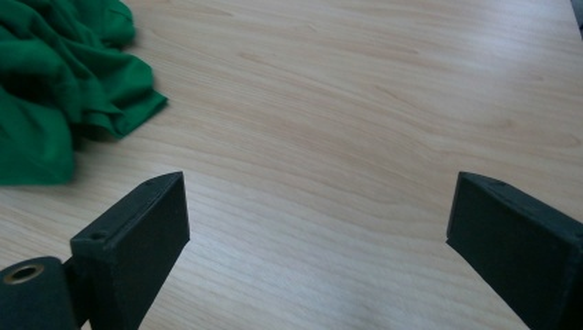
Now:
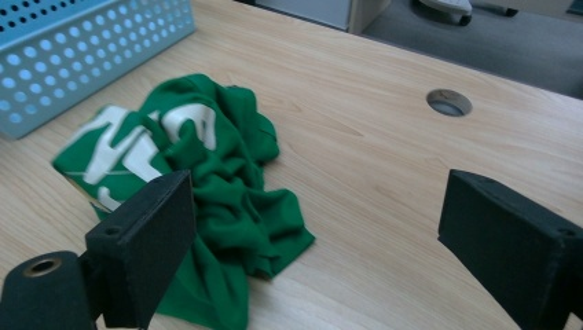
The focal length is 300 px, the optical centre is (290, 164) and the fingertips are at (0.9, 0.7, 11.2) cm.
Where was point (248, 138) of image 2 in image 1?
[88, 12]
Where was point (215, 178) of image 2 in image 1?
out of view
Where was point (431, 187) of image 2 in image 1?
[296, 48]
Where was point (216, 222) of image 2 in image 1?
out of view
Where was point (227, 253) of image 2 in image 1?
[32, 93]
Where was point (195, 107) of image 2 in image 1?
out of view
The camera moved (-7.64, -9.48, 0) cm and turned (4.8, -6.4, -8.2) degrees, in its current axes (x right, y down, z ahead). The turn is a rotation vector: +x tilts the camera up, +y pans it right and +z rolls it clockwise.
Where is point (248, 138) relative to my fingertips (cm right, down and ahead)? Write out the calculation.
Match in image 1: (88, 12)
Lens distortion: small
With the camera's turn undone = (88, 12) rotated by (-4.8, 6.4, 8.2) degrees = (159, 28)
Shift in y = 28 - 138 = -110 px
Pixels from centre = 28 - 164 = -136 px
Depth = (focal length * move down - pixels from centre * move ahead) / shift = (300 * (-9.48) - (-136) * 0) / (-110) = (-2844 - 0) / (-110) = -2844 / (-110) = 25.9 cm
Right of the camera = (x - centre x) * depth / focal length = (248 - 290) * 25.9 / 300 = -3.6 cm
Down from the camera = (y - centre y) * depth / focal length = (138 - 164) * 25.9 / 300 = -2.2 cm
Offset = (right, down, depth) - fingertips = (-3.6, -2.2, 25.9) - (0.9, 0.7, 11.2) = (-4.5, -2.9, 14.7) cm
Between the fingers? no
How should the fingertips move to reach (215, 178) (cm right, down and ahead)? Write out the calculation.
Match in image 1: out of view, so can't triangulate
Depth ≈ 15.5 cm
Right of the camera = (x - centre x) * depth / focal length = (215 - 290) * 15.5 / 300 = -3.9 cm
Down from the camera = (y - centre y) * depth / focal length = (178 - 164) * 15.5 / 300 = 0.7 cm
Offset = (right, down, depth) - fingertips = (-3.9, 0.7, 15.5) - (0.9, 0.7, 11.2) = (-4.8, 0.0, 4.3) cm
Between the fingers? no
